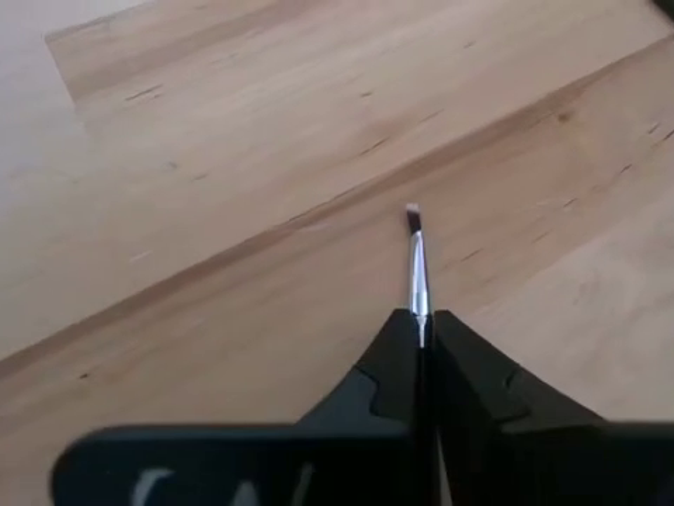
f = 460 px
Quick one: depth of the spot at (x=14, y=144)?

11.7 centimetres from the camera.

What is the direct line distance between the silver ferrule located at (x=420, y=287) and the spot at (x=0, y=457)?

I get 8.9 centimetres.

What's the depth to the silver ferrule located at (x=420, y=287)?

I'd say 10.5 centimetres.

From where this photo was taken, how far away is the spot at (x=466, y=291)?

Maybe 10.4 centimetres.

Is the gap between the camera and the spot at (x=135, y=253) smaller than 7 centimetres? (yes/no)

No

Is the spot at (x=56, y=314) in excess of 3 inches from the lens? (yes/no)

Yes

